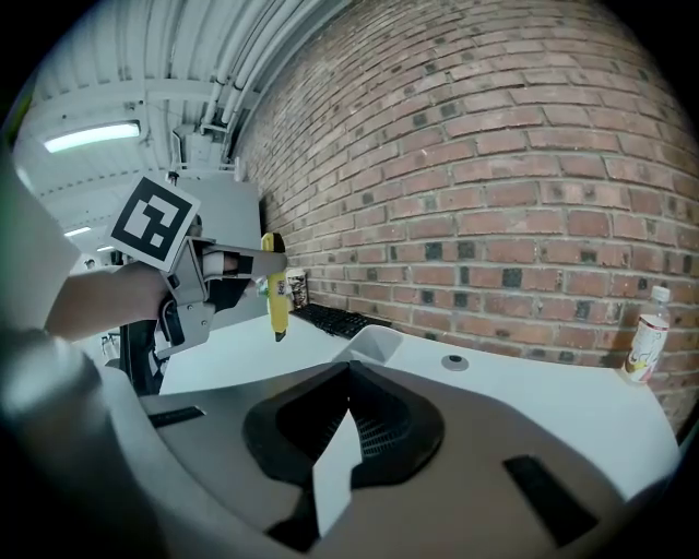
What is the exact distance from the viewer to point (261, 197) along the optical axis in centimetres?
100.8

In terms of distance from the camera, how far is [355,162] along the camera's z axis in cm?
46.0

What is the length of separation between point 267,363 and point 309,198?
0.625 metres

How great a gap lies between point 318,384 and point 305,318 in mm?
551

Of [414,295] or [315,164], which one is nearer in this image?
[414,295]

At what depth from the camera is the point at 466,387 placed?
0.224 meters

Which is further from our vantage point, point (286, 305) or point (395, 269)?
point (395, 269)

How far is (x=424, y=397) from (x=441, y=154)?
1.498 feet

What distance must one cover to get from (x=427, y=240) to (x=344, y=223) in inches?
11.24

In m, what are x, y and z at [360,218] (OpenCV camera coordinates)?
(0.033, -0.196, 0.495)

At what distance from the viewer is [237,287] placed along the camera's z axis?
18.8 cm

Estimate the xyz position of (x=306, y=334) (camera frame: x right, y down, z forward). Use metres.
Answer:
(-0.137, 0.166, 0.495)

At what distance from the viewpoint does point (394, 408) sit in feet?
0.206

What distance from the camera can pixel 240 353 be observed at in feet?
1.296

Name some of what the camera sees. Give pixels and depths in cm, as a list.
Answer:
- box [371,343]: 31.9 cm
- knife [275,295]: 22.0 cm

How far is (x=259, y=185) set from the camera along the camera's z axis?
101.5 cm

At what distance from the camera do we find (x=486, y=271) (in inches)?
11.62

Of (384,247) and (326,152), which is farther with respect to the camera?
(326,152)
